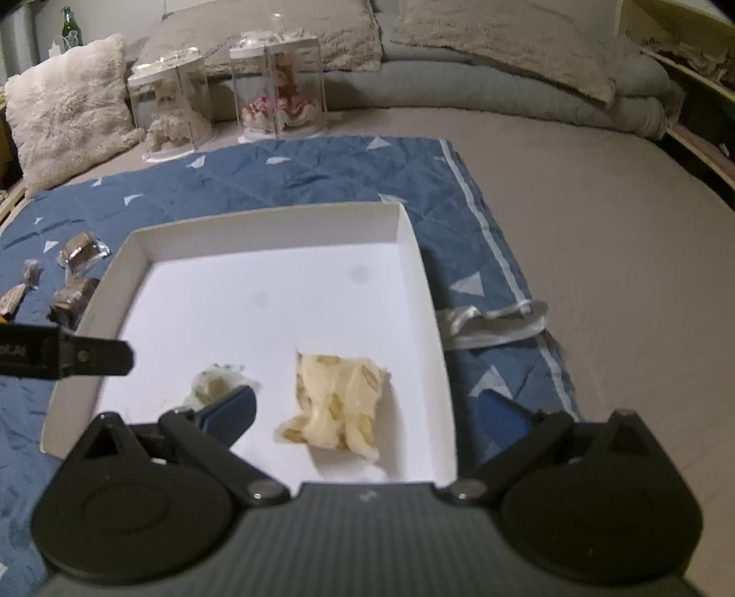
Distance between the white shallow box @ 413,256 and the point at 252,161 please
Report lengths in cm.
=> approx 37.1 cm
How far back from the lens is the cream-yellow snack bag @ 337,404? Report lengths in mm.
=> It's about 224 mm away.
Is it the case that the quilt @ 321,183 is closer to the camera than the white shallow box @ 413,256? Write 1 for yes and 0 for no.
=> 0
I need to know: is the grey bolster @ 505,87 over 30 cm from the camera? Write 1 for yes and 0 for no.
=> 1
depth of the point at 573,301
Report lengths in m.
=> It's roughly 0.339 m from the lens.
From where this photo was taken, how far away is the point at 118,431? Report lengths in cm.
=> Depth: 6.6 cm.
